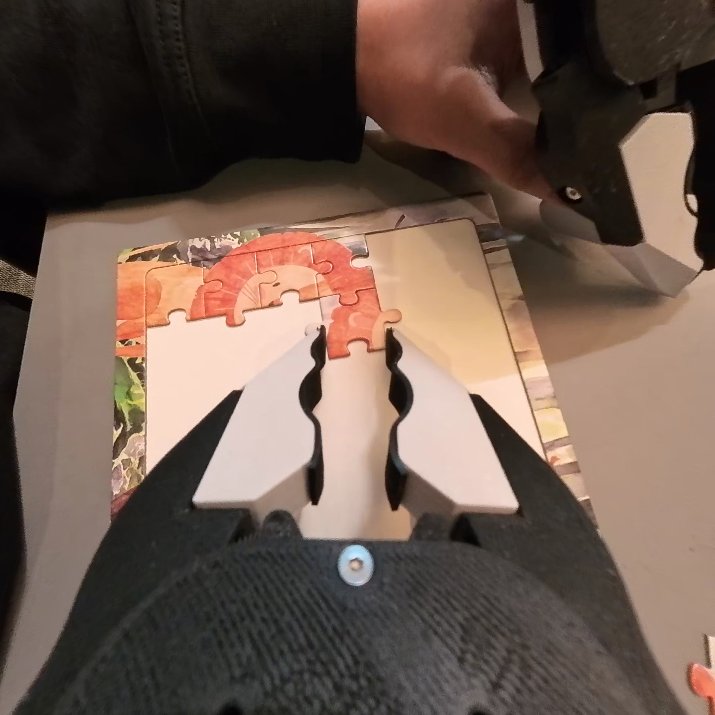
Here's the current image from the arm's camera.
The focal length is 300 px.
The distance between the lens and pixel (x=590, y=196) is 3.9 in.
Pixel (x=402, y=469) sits 2.8 in from the camera.
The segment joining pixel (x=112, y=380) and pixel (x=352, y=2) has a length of 8.1 in.
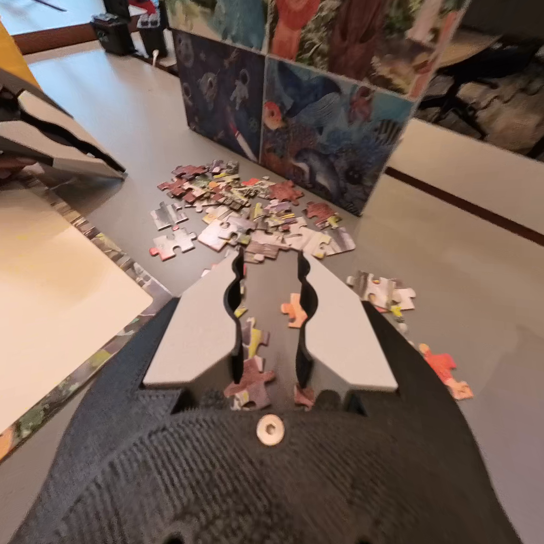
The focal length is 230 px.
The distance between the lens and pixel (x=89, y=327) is 7.3 in.
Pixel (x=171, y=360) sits 2.7 in from the camera.
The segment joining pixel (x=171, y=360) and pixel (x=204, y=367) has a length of 0.4 in.
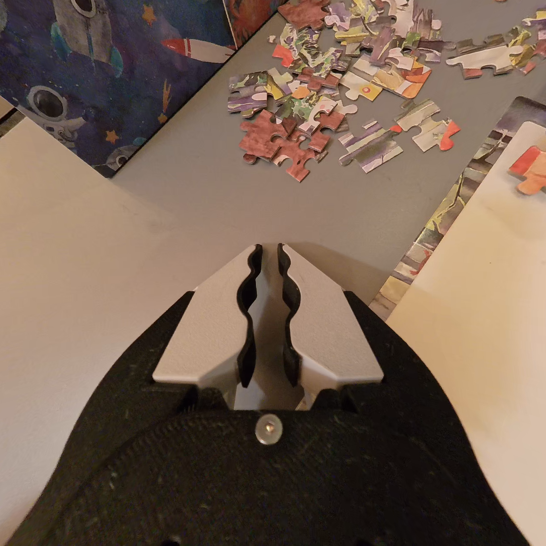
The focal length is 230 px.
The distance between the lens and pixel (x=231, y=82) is 7.2 in.
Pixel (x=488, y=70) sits 6.7 in from the camera.
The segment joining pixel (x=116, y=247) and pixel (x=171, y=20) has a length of 6.0 in.
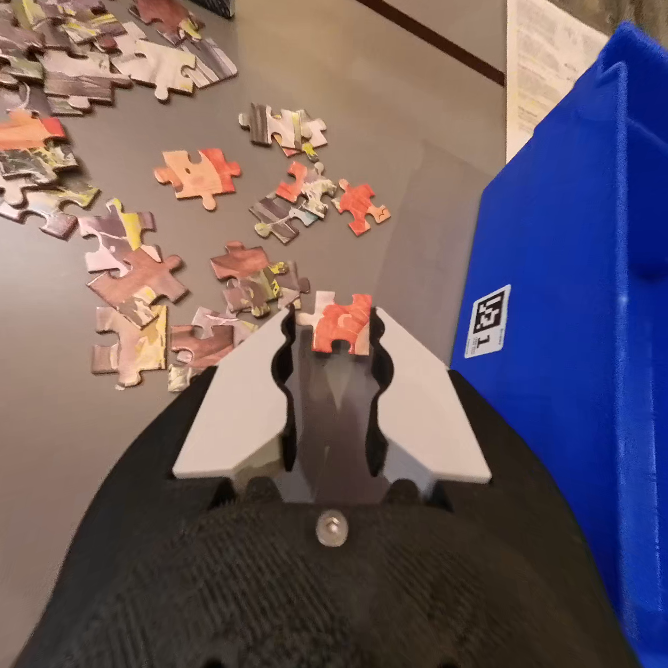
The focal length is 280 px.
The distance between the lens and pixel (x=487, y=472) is 2.5 in.
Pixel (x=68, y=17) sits 6.6 in from the camera.
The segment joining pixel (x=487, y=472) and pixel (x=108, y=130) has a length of 9.6 in.
